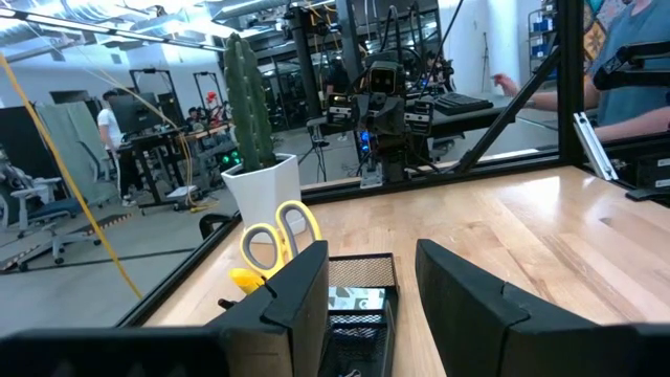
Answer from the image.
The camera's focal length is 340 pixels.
How far does the arm still need to advance before the fingertips are even with the yellow-handled scissors at pixel 285,244 in cm? 17.9
What direction, left or right, puts the gripper in line with the yellow-handled scissors at pixel 285,244? left
